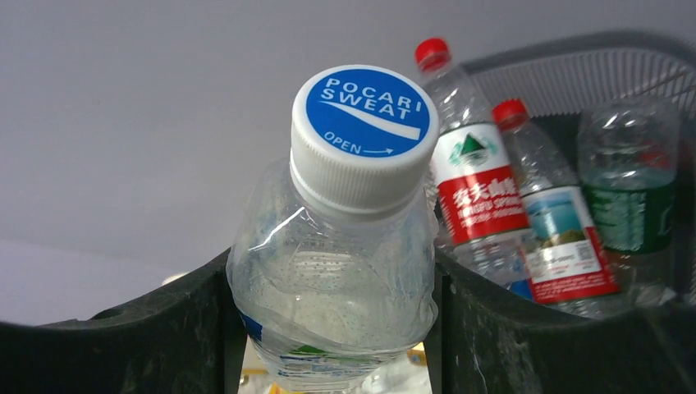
Prompt: To grab the green label seen at (631, 213) from the side while staying clear of the red-and-white label seen at (482, 205), approach from its left or right side, camera's view?
Response: right

Prompt: To find the red cap seen at (510, 115) in the image after spotting the green label seen at (631, 213), should I look left or right?
Response: left

Prompt: If a printer prints this photo starting from its bottom edge, which of the green label seen at (631, 213) or the red cap seen at (510, 115) gets printed first?
Response: the green label

